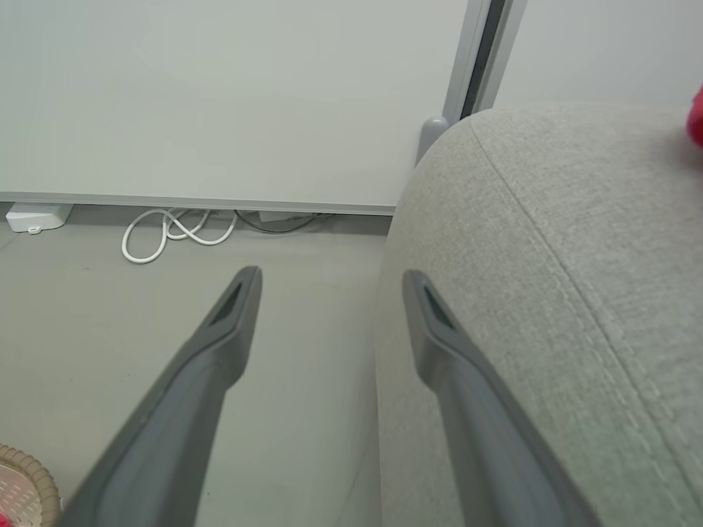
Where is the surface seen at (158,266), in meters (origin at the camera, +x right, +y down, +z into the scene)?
(-0.327, 0.006, 0.590)

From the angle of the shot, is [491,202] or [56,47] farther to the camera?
[56,47]

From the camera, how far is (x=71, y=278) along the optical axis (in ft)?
1.807

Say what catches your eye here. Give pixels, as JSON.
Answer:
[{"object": "looped white cable", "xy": [179, 227]}]

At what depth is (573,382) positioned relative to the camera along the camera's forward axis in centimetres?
11.2

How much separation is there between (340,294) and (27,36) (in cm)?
56.5

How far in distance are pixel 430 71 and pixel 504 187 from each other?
1.267ft

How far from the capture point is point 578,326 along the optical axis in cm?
12.1

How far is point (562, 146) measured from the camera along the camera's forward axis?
0.200m

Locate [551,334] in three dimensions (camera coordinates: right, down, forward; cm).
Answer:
(6.9, 2.5, 12.6)

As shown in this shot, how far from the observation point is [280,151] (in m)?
0.566

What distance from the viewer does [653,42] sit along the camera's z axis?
48.3 cm

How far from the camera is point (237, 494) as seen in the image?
35.9 centimetres

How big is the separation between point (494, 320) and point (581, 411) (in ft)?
0.157

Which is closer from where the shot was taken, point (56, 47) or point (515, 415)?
point (515, 415)

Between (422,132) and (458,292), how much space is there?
441mm

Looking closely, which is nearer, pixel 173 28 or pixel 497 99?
pixel 173 28

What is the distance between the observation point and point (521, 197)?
17.9 cm
